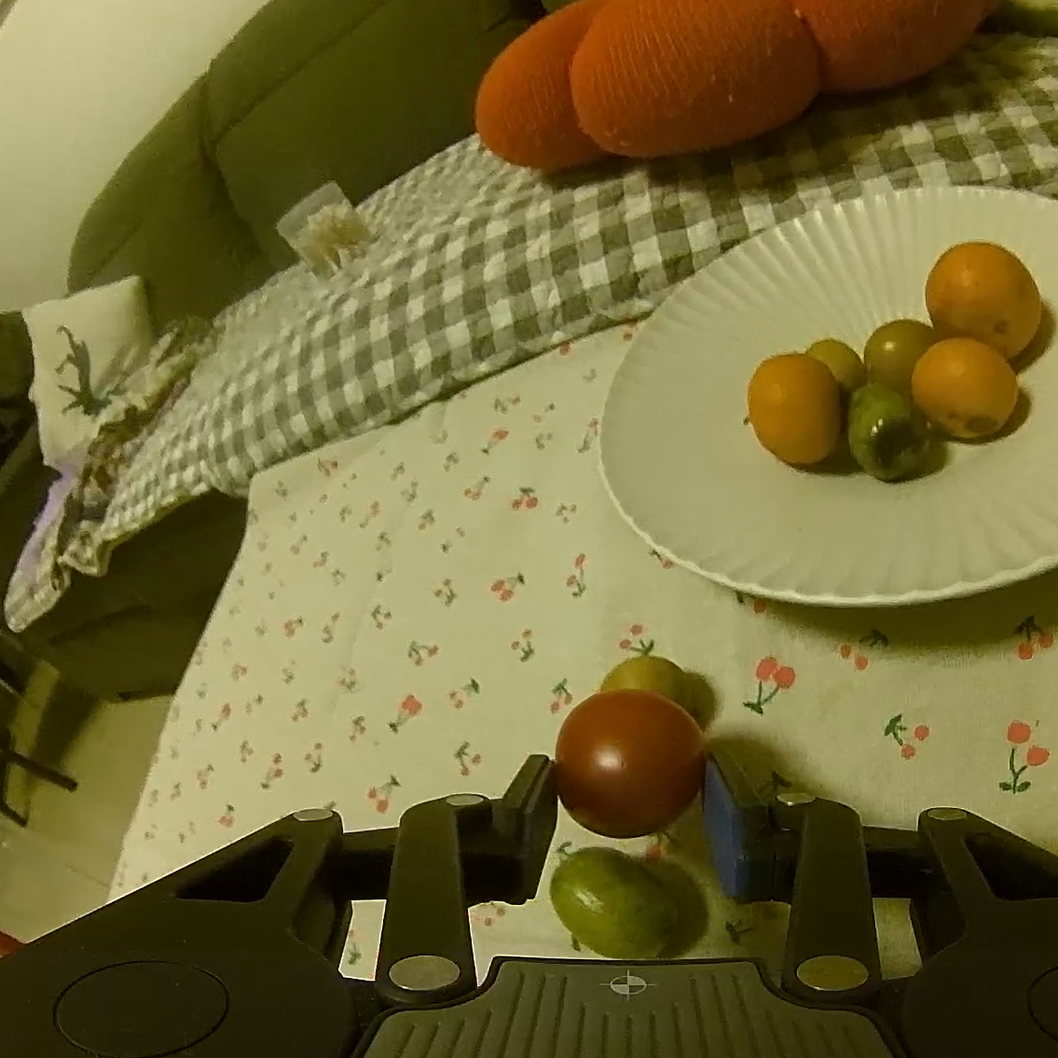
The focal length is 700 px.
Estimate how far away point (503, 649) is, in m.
0.266
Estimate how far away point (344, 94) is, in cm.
70.0
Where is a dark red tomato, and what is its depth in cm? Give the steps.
Position in the image: (626, 747)
Edges: (629, 691), (629, 837)
Span in pixels = 837 - 691 = 146 px
Actual span ~ 3.0 cm
Distance = focal length * actual span / span in pixels = 700 * 3.0 / 146 = 14.4 cm
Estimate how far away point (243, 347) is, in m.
0.690
